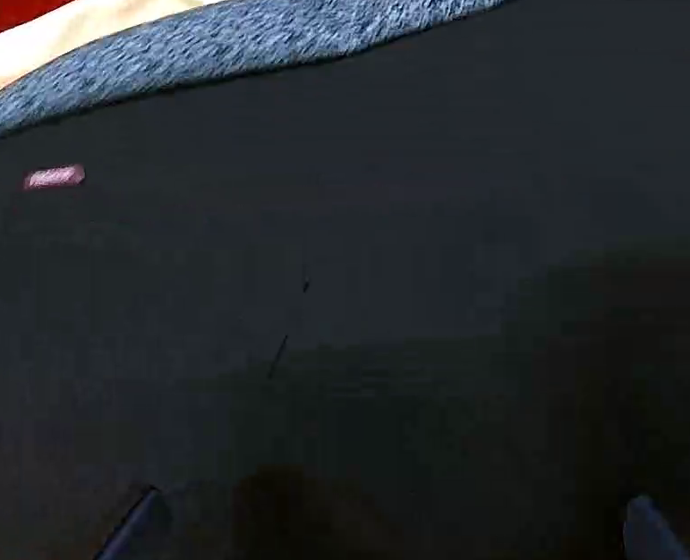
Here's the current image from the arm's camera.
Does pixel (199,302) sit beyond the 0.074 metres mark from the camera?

yes

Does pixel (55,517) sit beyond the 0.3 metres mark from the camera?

no

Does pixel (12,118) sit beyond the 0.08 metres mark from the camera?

yes

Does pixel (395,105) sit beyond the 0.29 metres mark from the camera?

no

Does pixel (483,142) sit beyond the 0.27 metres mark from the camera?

no

